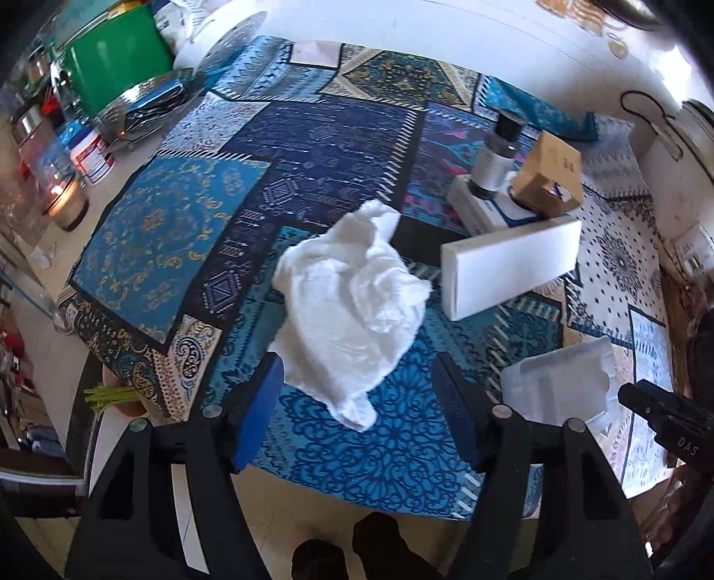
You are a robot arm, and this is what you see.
<question>How far back from the lens is the point at column 564, row 327? Use a full sentence.</question>
<answer>Along the camera's viewing axis, the point at column 564, row 327 is 185 mm out.</answer>
<question>How far does the point at column 287, row 452 lie from the point of view of this shot? Use a full sentence.</question>
<answer>By my estimate, the point at column 287, row 452 is 140 mm from the camera.</answer>
<question>What's the distance between the point at column 240, row 452 and the point at column 461, row 143? Use a full sentence.</question>
<answer>The distance separating the point at column 240, row 452 and the point at column 461, row 143 is roughly 352 mm.</answer>
<question>Of the two, the point at column 240, row 452 and the point at column 461, row 143, which is closest to the camera? Use a full sentence.</question>
<answer>Weighing the point at column 240, row 452 against the point at column 461, row 143 for camera distance, the nearer is the point at column 240, row 452.</answer>
<question>Relative to the point at column 506, row 409, how far back does the point at column 446, row 230 sit? Use a full sentence.</question>
<answer>The range offset of the point at column 446, row 230 beyond the point at column 506, row 409 is 148 mm.</answer>
<question>From where this photo was taken, how far away is the point at column 289, row 446? Use a full sentence.</question>
<answer>The camera's distance to the point at column 289, row 446 comes out to 142 mm.</answer>
